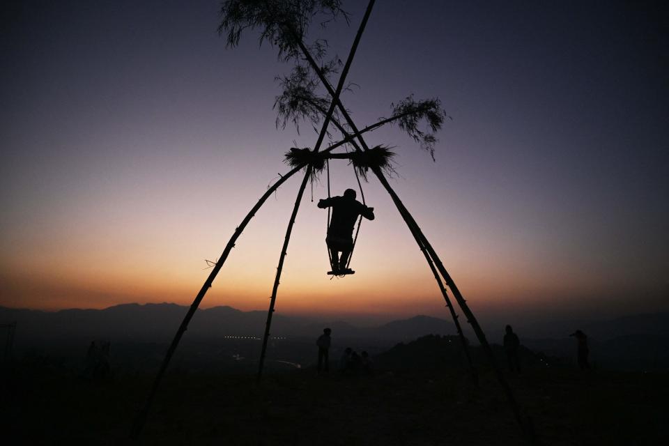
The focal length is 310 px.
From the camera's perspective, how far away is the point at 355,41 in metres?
6.24

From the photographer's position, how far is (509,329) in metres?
13.0

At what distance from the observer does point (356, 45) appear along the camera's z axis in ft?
20.6

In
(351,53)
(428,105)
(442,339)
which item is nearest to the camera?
(351,53)

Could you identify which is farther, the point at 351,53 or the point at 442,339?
the point at 442,339

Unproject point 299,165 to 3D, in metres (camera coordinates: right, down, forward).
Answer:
(-0.83, -1.36, 7.39)

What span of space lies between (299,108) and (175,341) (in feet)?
20.5

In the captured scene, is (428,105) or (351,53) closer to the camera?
(351,53)

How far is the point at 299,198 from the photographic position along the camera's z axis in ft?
28.0

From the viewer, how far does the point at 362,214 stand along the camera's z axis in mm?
7582

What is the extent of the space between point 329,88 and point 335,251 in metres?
3.78

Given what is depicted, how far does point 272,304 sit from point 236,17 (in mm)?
7196

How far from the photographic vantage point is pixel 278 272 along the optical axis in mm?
8844

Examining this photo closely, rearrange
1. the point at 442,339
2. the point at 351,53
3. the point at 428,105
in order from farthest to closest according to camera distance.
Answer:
the point at 442,339 → the point at 428,105 → the point at 351,53

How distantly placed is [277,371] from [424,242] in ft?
36.9

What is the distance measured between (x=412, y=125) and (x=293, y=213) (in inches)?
152

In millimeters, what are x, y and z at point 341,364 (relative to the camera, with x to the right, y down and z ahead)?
(298, 5753, 12734)

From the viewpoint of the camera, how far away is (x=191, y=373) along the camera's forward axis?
39.1 ft

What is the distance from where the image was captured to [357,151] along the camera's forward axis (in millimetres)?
7238

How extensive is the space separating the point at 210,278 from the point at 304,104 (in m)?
5.22

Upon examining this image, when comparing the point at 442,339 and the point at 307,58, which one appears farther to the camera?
the point at 442,339

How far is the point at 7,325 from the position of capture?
50.2 feet

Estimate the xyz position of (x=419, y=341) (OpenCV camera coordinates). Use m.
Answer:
(11.56, 15.99, 42.28)
